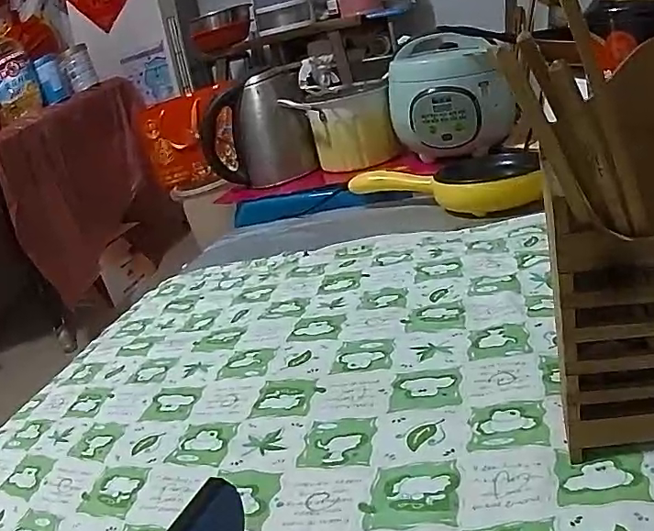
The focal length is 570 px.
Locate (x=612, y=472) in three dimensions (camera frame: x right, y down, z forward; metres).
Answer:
(0.131, 0.098, 0.227)

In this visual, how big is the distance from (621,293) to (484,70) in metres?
0.735

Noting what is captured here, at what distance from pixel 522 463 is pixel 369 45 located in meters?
2.070

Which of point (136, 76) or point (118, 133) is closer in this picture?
point (118, 133)

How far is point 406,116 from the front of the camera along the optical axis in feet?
2.998

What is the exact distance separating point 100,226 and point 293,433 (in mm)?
1737

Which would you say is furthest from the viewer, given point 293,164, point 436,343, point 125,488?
point 293,164

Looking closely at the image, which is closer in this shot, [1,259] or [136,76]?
[1,259]

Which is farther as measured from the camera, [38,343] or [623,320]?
[38,343]

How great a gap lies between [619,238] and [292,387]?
24.1 cm

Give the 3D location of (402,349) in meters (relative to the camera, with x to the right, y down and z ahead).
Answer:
(0.052, 0.059, 0.389)

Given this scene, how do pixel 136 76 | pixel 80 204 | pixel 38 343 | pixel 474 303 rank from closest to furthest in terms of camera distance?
pixel 474 303
pixel 80 204
pixel 38 343
pixel 136 76

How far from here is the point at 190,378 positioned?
0.426m

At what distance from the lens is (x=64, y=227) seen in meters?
1.682

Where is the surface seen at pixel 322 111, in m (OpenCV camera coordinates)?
(-0.017, -0.274, 0.987)

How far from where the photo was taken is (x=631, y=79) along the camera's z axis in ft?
0.759

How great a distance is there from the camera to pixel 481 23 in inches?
87.31

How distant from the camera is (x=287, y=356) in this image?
420mm

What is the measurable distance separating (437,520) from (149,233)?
6.900ft

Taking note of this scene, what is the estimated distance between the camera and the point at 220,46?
2.056 meters

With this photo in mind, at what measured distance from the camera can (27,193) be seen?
1.519 meters

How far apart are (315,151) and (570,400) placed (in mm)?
889

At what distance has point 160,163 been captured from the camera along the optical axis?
2.074 metres
